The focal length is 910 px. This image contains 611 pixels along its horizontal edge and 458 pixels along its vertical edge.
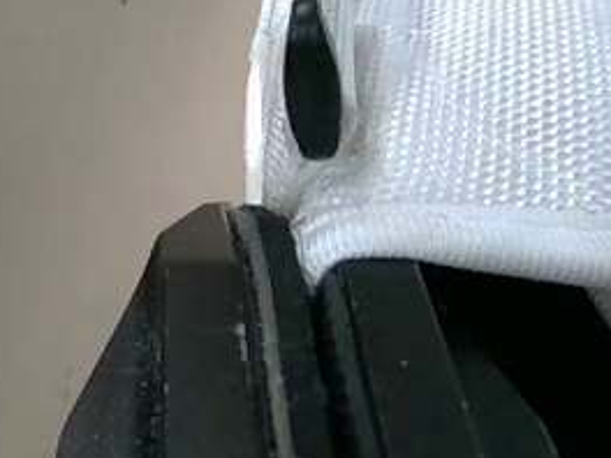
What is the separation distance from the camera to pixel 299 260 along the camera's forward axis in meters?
0.074

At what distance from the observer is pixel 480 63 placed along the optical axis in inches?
3.75

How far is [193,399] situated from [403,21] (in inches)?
2.16

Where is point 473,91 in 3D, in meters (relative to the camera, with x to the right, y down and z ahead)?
(0.016, -0.014, 0.091)

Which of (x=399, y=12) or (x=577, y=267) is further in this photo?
(x=399, y=12)

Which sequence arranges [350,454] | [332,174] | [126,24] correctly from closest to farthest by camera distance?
[350,454] → [332,174] → [126,24]

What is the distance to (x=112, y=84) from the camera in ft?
0.499

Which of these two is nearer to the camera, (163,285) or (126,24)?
(163,285)

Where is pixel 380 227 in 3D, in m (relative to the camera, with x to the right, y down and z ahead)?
(0.006, 0.000, 0.076)

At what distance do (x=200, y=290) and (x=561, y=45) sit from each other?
0.053 meters

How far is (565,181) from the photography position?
0.268 feet

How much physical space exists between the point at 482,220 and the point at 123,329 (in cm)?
3.1

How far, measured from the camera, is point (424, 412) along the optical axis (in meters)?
0.063

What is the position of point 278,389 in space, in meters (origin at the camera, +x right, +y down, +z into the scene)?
(-0.002, 0.011, 0.064)

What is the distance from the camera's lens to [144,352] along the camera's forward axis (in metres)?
0.067

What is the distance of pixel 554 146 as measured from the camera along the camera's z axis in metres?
0.085

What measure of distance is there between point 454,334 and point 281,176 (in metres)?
0.023

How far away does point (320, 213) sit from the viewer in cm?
7.8

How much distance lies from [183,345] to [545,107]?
4.5 centimetres

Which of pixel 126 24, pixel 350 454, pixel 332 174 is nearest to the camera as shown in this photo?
pixel 350 454

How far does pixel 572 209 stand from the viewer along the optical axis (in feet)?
0.261

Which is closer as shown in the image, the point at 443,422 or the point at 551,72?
the point at 443,422
